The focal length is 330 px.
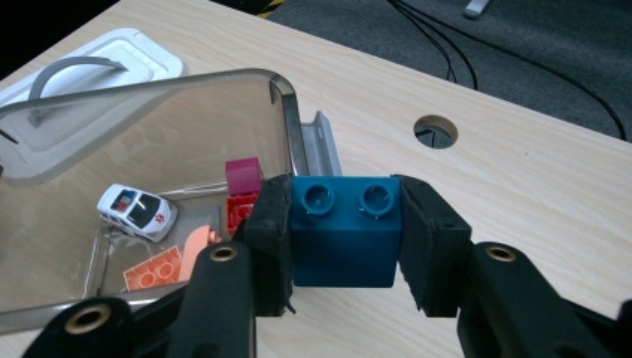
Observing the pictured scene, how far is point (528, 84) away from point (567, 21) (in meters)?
0.481

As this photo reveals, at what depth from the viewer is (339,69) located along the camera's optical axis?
430mm

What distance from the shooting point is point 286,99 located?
0.756 ft

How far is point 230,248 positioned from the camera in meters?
0.071

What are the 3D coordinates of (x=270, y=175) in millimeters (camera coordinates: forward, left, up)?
(343, 47, 4)

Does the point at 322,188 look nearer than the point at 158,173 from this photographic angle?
Yes

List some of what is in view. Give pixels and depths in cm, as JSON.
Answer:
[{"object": "red block", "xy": [240, 208], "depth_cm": 30.3}, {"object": "small white toy car", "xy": [137, 211], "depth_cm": 29.3}, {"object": "magenta block", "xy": [245, 176], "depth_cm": 31.1}]

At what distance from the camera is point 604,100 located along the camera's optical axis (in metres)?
1.201

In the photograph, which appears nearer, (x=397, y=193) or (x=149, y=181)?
(x=397, y=193)

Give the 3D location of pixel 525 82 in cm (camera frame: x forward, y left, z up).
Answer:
(126.3, -82.4, 37.7)

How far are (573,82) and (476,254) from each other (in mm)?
1576

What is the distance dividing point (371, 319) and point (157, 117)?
0.814 ft

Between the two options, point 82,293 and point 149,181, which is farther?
point 149,181

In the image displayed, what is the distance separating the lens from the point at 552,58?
1323 mm

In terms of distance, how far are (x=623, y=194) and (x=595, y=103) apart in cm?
117.9

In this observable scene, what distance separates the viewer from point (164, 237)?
31.5cm

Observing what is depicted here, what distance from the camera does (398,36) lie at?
4.690ft

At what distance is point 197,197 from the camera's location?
337 millimetres
